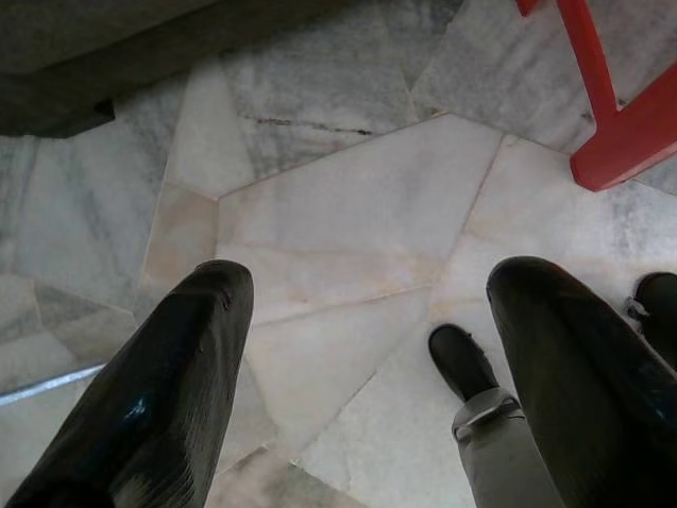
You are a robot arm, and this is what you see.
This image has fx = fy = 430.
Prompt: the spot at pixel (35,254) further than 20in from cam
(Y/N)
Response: Y

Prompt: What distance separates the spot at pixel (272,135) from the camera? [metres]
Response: It's roughly 0.724m from the lens.

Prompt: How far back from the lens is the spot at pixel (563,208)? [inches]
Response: I'd say 24.8in.

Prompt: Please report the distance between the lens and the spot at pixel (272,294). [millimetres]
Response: About 721mm.

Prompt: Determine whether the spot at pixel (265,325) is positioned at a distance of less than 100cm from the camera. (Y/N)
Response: Y

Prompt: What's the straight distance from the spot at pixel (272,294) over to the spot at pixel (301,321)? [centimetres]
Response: Best guess: 6.6cm.

